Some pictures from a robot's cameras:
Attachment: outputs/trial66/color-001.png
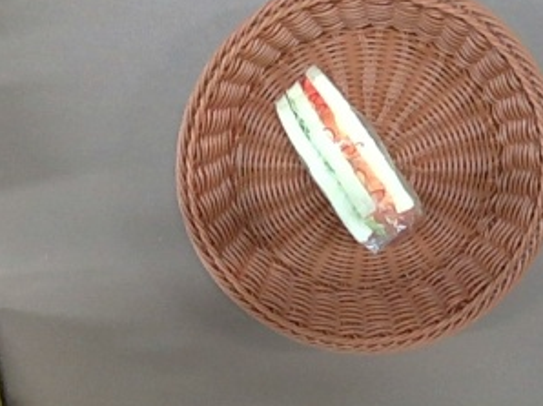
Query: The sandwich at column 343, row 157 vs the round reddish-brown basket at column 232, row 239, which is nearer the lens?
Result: the sandwich
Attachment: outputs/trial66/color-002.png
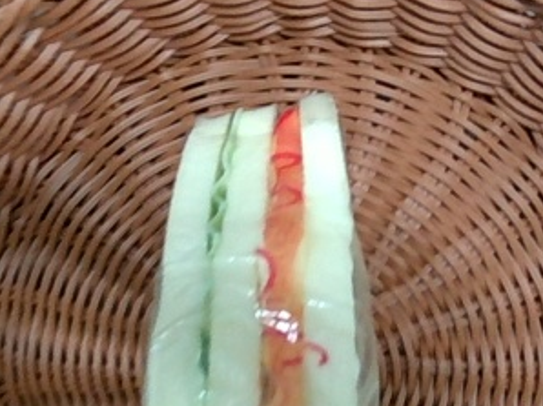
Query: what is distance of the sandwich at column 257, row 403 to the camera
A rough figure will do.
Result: 6 inches
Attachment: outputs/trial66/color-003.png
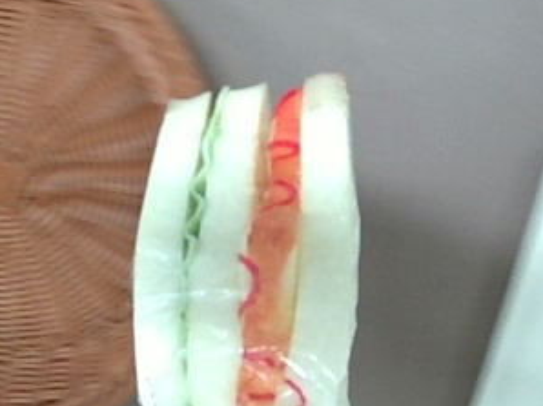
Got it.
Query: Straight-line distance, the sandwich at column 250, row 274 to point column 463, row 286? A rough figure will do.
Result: 12 inches
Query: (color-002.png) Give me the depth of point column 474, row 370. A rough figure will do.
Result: 9 inches
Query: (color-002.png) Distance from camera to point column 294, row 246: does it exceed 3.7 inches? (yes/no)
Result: yes
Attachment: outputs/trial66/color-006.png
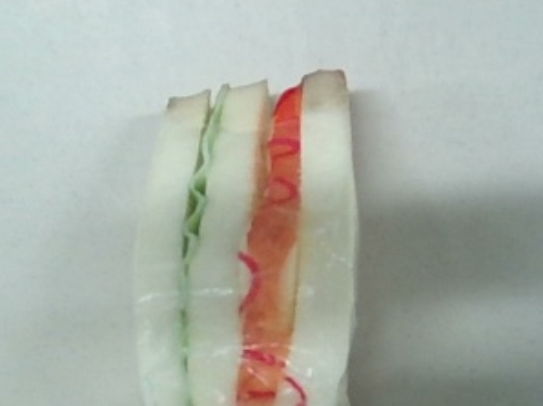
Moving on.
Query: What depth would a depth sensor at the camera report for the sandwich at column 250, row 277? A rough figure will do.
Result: 6 inches
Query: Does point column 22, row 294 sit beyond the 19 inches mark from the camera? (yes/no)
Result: no
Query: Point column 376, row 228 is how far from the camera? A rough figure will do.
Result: 8 inches
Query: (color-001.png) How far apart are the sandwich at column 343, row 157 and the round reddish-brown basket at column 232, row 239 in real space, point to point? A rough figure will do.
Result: 5 inches
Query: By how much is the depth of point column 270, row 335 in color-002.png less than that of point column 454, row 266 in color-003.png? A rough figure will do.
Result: 10 inches
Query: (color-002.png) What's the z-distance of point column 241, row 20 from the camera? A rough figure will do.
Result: 9 inches
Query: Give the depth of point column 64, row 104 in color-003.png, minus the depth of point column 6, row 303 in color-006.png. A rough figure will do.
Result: 8 inches
